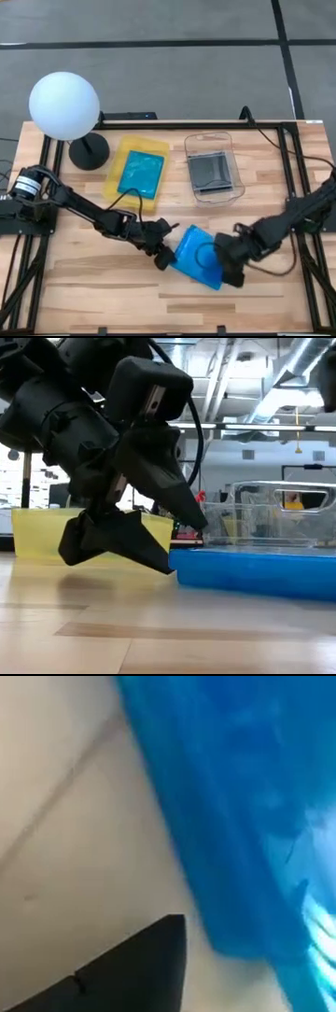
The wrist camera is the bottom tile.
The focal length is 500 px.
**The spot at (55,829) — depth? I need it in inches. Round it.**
Approximately 4 in.

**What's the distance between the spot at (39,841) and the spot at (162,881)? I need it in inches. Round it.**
Approximately 1 in.

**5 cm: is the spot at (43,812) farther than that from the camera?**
Yes.

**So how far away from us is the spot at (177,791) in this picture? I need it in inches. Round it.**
Approximately 4 in.

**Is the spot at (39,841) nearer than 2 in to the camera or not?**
No.

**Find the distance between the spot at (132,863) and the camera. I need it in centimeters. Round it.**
Approximately 11 cm.

